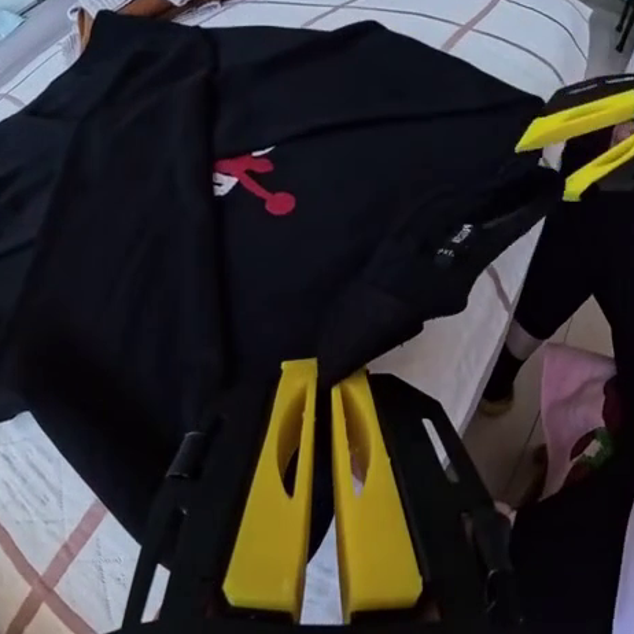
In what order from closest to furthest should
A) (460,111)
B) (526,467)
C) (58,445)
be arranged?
(58,445) → (460,111) → (526,467)

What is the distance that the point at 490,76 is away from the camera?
0.340 m

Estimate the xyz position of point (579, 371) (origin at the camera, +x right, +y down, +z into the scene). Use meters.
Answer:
(0.361, 0.063, 0.453)

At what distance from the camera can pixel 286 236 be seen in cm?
26.0

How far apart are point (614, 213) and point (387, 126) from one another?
0.293 meters

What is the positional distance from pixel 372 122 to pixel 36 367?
0.318 m

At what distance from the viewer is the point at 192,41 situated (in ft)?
1.402

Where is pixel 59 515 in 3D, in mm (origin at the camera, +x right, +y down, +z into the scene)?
(-159, 117, 183)

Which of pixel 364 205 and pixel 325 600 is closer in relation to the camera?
pixel 325 600

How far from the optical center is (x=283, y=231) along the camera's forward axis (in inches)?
10.35

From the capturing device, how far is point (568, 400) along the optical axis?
44.3 cm

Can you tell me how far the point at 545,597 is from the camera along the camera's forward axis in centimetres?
22.3

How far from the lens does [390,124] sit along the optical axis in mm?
313

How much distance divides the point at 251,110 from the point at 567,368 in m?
0.503

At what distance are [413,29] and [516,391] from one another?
68.2 cm

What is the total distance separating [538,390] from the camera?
73.7cm

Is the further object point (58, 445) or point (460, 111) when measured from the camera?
point (460, 111)

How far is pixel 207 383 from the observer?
207mm

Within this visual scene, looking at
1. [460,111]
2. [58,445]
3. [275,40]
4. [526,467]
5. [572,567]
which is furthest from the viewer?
[526,467]

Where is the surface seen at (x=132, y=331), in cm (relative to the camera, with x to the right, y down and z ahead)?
(-11.9, 0.7, 23.2)

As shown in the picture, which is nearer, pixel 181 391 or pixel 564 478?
pixel 181 391

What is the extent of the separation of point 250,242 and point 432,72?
0.267m

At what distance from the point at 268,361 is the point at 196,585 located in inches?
6.60
